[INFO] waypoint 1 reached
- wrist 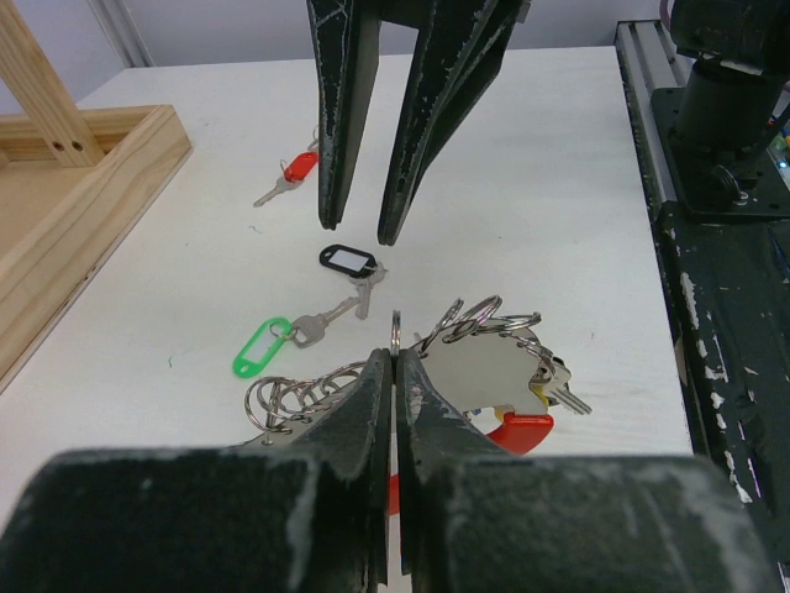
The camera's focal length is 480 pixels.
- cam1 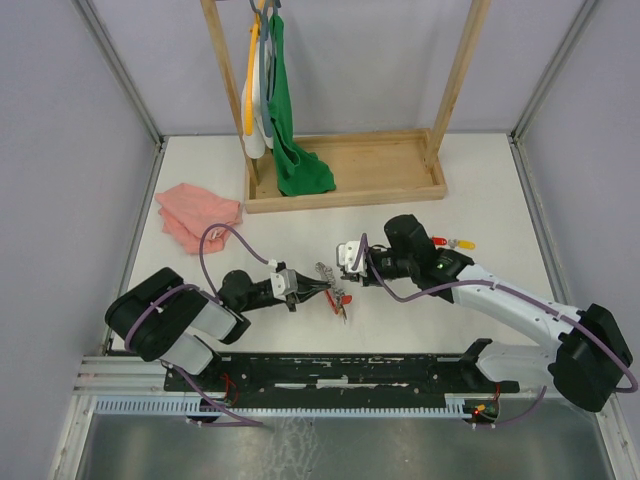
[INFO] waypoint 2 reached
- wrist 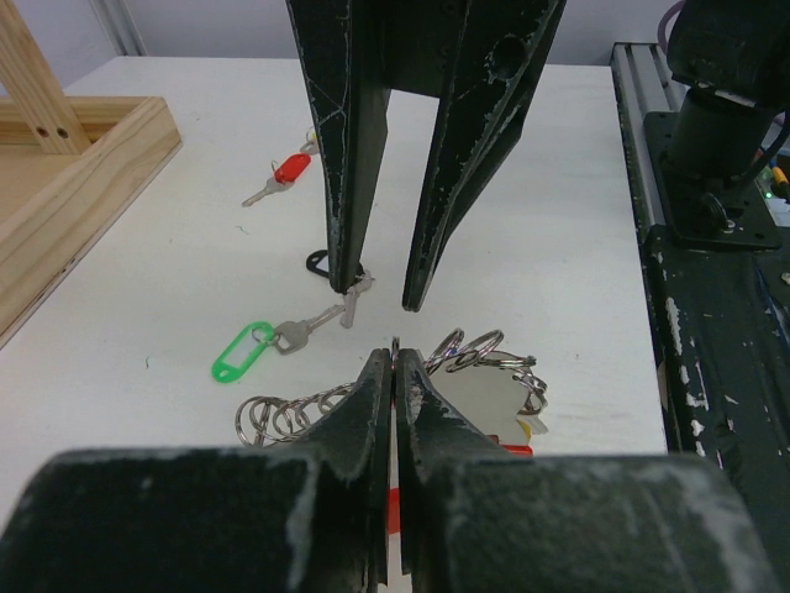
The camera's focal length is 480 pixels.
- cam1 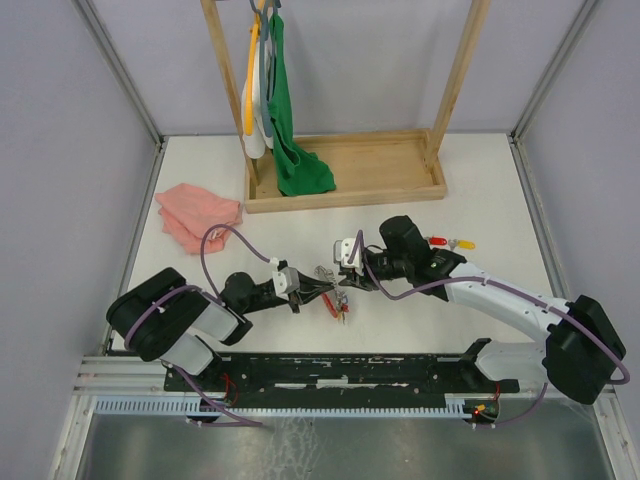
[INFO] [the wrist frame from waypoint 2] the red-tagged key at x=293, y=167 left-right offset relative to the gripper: 9.7 centimeters to the left.
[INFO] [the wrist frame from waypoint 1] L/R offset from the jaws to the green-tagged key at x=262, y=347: 8.7 centimeters to the left.
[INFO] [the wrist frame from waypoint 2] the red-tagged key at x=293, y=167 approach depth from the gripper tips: 30.0 centimeters.
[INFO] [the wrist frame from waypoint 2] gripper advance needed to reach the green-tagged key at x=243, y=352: 8.5 centimeters.
